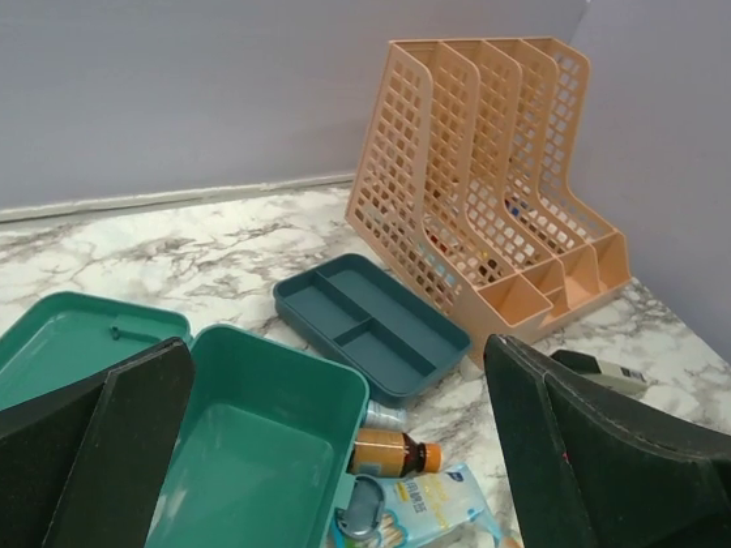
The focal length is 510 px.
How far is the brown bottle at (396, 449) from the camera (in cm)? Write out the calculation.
Real size ≈ 4.3 cm
Edges: (393, 477), (399, 432)
Size in pixels = √((399 - 393)² + (477 - 432)²) = 45 px
Depth = focal length × real size / size in pixels = 510 × 4.3 / 45 = 48.7 cm
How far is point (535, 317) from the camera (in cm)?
61.1
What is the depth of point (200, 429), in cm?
50.7
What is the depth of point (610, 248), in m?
0.79
